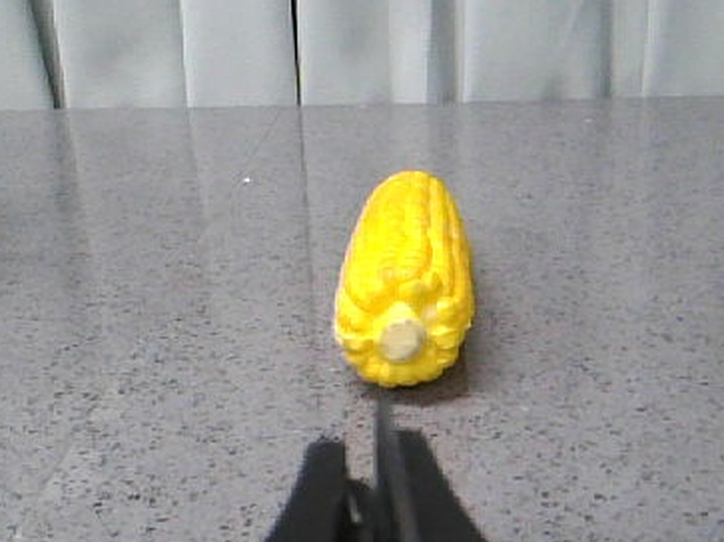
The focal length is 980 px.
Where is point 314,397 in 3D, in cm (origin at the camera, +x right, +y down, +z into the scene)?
(-1.7, 4.5, 34.8)

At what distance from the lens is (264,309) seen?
1.371 ft

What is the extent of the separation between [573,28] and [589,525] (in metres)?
0.54

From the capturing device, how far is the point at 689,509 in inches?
11.11

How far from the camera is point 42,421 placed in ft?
1.11

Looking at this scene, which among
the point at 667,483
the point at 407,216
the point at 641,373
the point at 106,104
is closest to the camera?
the point at 667,483

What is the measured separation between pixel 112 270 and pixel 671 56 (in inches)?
18.87

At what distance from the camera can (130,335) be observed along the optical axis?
0.40 m

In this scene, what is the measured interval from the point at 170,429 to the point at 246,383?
3.7cm

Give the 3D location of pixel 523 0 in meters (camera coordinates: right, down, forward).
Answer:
(0.122, -0.203, 0.737)

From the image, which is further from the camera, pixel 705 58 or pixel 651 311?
pixel 705 58

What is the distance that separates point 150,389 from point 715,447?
193 millimetres

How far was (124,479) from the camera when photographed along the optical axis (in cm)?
30.5

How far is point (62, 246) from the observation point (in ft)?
1.63

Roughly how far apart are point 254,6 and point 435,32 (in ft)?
0.46

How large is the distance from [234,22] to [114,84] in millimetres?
111

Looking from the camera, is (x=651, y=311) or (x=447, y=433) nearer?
(x=447, y=433)

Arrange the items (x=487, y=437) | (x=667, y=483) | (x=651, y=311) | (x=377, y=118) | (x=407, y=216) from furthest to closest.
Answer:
(x=377, y=118) → (x=651, y=311) → (x=407, y=216) → (x=487, y=437) → (x=667, y=483)

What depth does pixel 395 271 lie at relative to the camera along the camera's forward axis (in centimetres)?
33.0

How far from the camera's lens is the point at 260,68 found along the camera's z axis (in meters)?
0.77

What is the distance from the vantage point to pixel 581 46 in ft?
2.46

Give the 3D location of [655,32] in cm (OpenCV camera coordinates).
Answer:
(22.0, -17.9, 73.9)

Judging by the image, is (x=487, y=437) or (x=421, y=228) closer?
(x=487, y=437)
